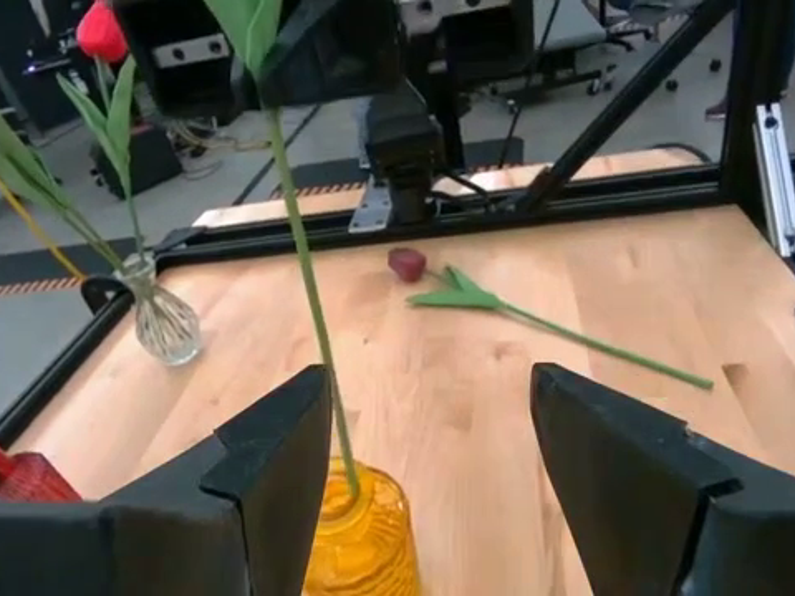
### Suppose the frame were flipped horizontally; would the red vase at pixel 2,477 then be rightward of the yellow vase at pixel 363,555?
(A) yes (B) no
(A)

### If a person looks straight into the lens, is the yellow vase at pixel 363,555 on their left side relative to the red vase at pixel 2,477?
(A) no (B) yes
(B)

